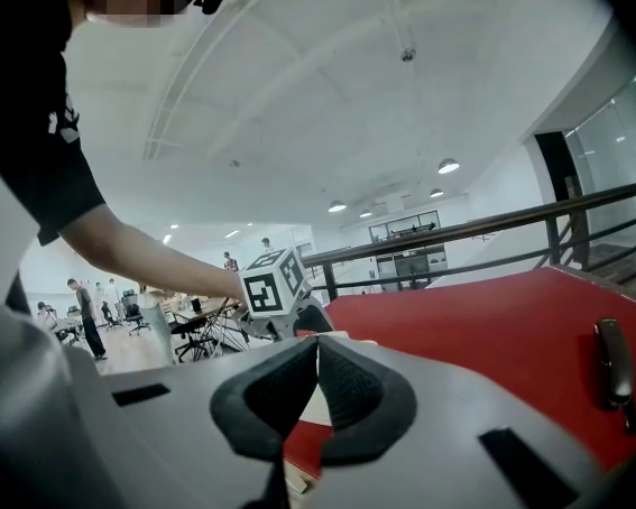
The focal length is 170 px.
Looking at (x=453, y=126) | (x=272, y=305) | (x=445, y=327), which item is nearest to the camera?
(x=272, y=305)

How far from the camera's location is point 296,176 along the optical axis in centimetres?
477.4

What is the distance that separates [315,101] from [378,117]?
57.34 inches

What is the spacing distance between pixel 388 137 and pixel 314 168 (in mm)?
2182

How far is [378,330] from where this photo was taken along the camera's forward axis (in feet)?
1.80

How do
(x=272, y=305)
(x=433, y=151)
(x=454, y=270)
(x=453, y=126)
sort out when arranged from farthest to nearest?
(x=433, y=151)
(x=453, y=126)
(x=454, y=270)
(x=272, y=305)

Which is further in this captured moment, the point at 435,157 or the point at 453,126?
the point at 435,157

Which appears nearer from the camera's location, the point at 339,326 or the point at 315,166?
the point at 339,326

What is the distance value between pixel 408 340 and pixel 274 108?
3.65 meters

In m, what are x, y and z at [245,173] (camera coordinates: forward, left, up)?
(3.890, 1.866, 2.082)

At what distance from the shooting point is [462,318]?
421 mm

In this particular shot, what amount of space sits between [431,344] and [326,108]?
379.8 centimetres

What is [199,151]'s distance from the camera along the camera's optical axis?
2.79 m

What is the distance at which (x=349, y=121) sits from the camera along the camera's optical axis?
9.987 feet

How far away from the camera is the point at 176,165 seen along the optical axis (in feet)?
8.75

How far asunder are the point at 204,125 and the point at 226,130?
423mm

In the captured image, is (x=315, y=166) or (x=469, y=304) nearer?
(x=469, y=304)

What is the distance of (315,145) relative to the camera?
3.64 m

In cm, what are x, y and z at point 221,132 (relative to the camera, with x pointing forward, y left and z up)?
(256.3, 184.8, 233.2)

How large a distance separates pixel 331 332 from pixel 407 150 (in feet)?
18.46

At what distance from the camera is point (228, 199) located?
4003mm

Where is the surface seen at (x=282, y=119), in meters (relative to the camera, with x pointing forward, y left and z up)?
(2.718, 0.692, 2.613)

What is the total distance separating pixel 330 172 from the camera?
485.7cm
